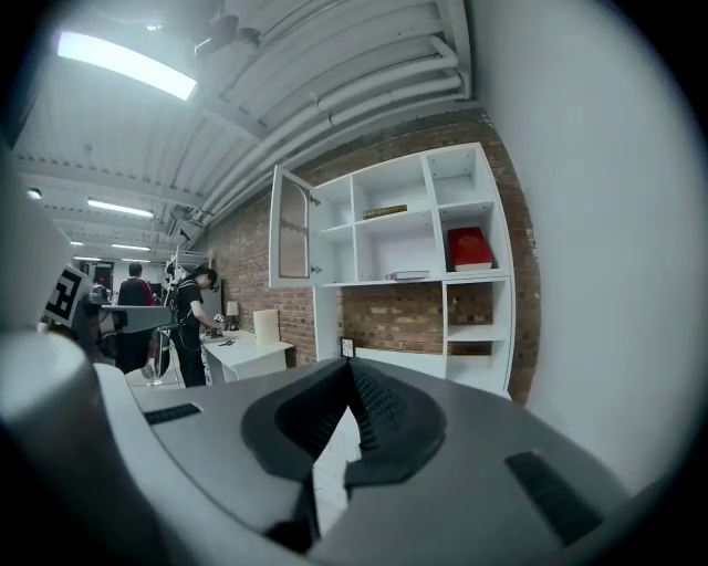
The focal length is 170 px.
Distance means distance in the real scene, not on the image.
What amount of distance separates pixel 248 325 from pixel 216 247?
1742 millimetres

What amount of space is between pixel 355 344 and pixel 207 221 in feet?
10.468

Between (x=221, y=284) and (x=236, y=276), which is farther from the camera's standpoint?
(x=221, y=284)

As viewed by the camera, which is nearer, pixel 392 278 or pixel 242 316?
pixel 392 278

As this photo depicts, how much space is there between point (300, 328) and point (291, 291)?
1.172 feet

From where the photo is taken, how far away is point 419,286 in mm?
996

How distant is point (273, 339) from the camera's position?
1.523 meters

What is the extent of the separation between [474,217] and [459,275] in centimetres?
36.9

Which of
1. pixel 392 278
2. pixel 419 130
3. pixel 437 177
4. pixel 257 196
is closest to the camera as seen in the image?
pixel 392 278

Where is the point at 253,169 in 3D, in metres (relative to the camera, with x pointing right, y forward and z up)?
(-1.058, 1.478, 1.173)

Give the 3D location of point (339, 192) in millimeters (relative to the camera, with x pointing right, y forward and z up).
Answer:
(-87, 1067, 579)

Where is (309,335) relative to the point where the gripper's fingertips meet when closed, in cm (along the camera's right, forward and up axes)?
(-36.8, 129.9, -45.1)

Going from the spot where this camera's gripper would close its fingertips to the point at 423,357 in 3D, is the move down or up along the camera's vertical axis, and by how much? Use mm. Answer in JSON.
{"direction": "down", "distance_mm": 418}

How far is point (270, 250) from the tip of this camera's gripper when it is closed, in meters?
0.745

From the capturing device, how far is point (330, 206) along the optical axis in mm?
1173

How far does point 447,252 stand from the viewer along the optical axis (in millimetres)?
855

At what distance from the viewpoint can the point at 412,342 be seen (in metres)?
1.003

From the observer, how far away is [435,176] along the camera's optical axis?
2.820ft

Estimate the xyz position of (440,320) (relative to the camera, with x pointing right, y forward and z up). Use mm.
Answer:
(537, 930, -254)

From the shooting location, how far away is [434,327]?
3.100 feet

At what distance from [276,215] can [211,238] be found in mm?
3070

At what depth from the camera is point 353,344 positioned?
110.2 cm

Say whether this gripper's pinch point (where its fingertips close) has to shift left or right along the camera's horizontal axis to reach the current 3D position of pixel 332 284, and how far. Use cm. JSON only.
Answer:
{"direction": "left", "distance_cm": 10.0}

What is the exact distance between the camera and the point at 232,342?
56.23 inches

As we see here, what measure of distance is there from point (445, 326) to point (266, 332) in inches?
58.56

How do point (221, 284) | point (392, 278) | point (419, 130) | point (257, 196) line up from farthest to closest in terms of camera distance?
1. point (221, 284)
2. point (257, 196)
3. point (419, 130)
4. point (392, 278)

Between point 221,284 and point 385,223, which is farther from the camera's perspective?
point 221,284
